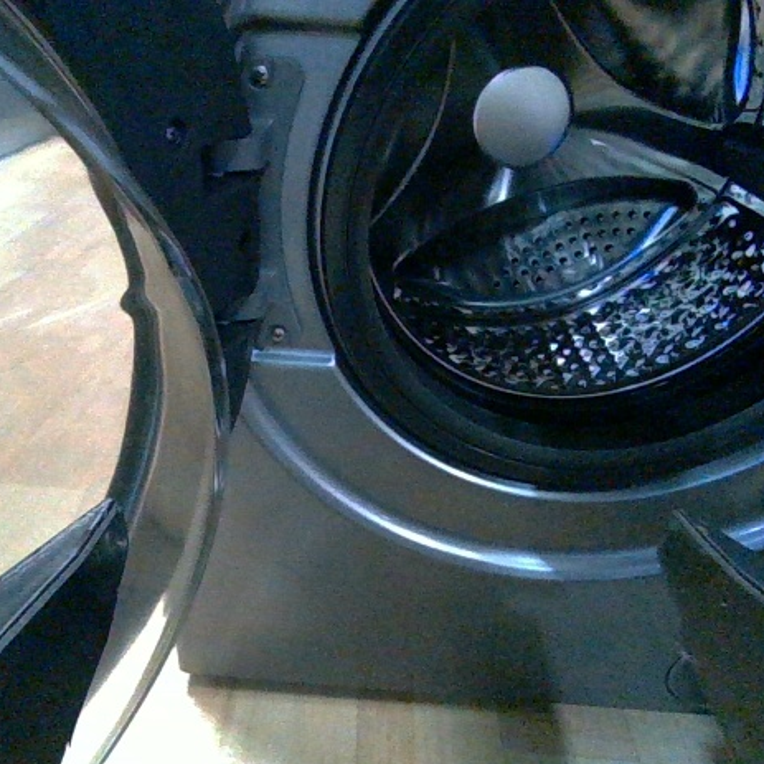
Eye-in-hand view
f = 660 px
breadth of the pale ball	0.109 m
